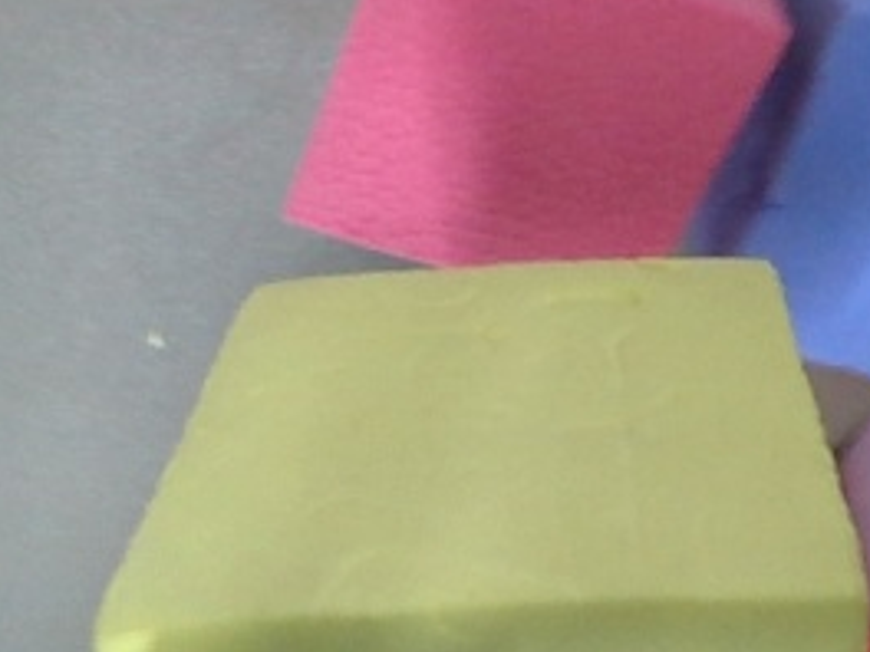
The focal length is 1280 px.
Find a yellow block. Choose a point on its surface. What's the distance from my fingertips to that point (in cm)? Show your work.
Where the fingertips would meet: pixel (527, 650), depth ≈ 16.4 cm
Yellow block: pixel (482, 624), depth ≈ 10.0 cm
Forward = object depth - fingertip depth = 10.0 - 16.4 = -6.4 cm
Right of the fingertips ≈ 0.1 cm
Down from the fingertips ≈ -2.5 cm
Distance = √(forward² + right² + down²) = √((-6.4)² + 0.1² + (-2.5)²) = 6.9 cm
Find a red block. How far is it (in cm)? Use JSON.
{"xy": [561, 47], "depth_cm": 18.3}
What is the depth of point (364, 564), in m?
0.104
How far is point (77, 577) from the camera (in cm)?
32.0
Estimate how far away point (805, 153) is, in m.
0.195
